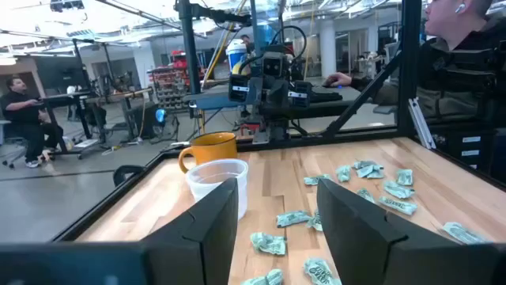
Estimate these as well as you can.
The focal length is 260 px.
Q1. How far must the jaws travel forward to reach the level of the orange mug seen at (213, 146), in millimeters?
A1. Looks like 324 mm.

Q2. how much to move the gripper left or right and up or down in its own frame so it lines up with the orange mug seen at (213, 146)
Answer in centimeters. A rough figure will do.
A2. The gripper should go 8 cm left and 10 cm down.

